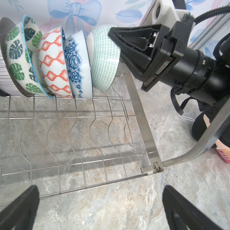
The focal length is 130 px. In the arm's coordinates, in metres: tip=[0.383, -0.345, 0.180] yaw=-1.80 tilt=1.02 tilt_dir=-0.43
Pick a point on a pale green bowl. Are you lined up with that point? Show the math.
Pale green bowl: at (104, 57)
Going straight down, the gripper lands at: (72, 196)
Offset right in the picture ≈ 0.014 m
Offset up in the picture ≈ 0.181 m
Picture right, in the arm's axes = (cos(yaw), sin(yaw)) = (cos(-1.80), sin(-1.80)) = (-0.227, -0.974)
Picture up, in the arm's axes = (-sin(yaw), cos(yaw)) = (0.974, -0.227)
Move = offset right × picture right + offset up × picture up = 0.014 × (-0.227, -0.974) + 0.181 × (0.974, -0.227) = (0.173, -0.055) m
New position = tip + move = (0.383, -0.345) + (0.173, -0.055) = (0.556, -0.400) m
Length of the move = √(0.173² + (-0.055)²) = 0.182 m
Lined up (within 0.02 m)? 0.182 ≥ 0.02, so no
